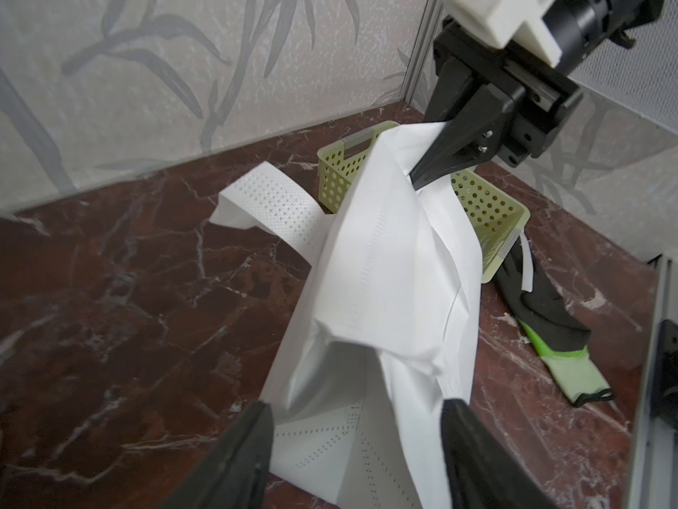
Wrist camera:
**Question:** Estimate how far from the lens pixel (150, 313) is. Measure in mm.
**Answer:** 333 mm.

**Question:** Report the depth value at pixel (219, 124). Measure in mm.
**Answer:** 533 mm.

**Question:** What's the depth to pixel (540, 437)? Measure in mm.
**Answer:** 318 mm.

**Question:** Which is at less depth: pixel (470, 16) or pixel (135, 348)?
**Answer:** Pixel (470, 16).

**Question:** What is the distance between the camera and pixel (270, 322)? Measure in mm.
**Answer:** 348 mm.

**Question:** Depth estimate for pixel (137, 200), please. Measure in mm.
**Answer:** 425 mm.

